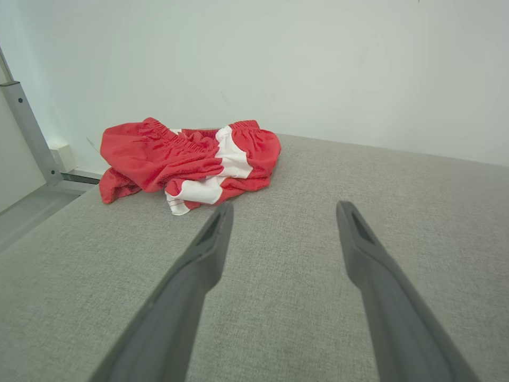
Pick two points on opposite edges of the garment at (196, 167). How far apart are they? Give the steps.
True size ≈ 19.0 cm
Endpoints: (110, 165), (272, 169)
Size in pixels = √((272 - 110)² + (169 - 165)²) = 162 px
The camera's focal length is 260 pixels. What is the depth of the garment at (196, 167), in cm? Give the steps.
Depth = focal length × true size / size in pixels = 260 × 19.0 / 162 = 30.5 cm
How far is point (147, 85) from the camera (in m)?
0.66
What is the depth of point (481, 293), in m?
0.21
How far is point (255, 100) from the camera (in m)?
0.63
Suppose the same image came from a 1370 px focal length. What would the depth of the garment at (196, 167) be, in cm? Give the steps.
Depth = focal length × true size / size in pixels = 1370 × 19.0 / 162 = 160.7 cm
